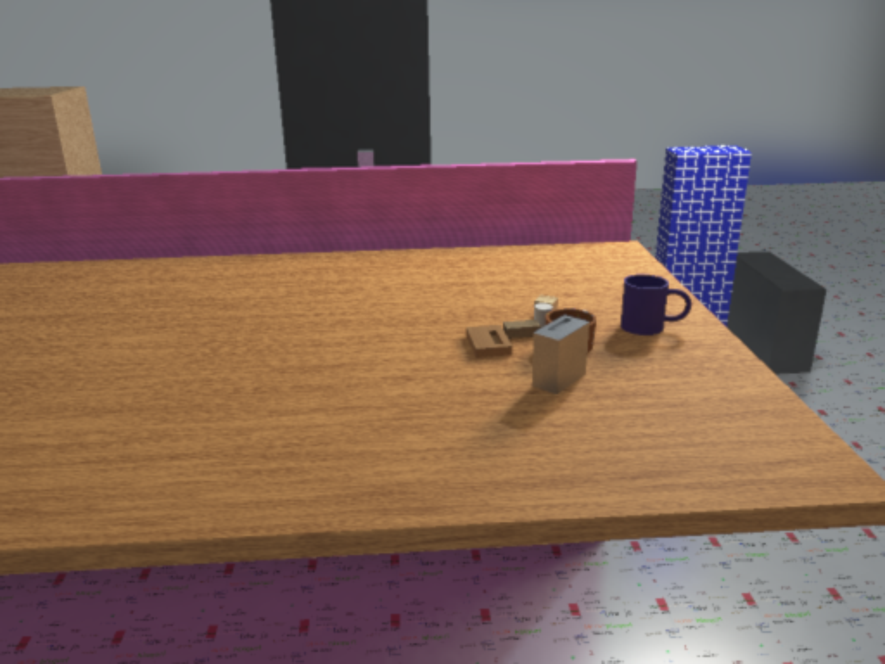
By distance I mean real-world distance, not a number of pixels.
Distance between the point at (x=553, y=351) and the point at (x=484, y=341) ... 16.5 cm
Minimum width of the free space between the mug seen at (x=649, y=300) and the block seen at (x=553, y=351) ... 16.5 cm
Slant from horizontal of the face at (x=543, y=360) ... 90 deg
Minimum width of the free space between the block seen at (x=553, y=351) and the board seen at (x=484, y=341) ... 7.7 cm
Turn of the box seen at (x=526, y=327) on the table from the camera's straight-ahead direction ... 81 deg
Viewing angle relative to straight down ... 67 deg
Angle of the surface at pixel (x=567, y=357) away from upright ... 0 deg
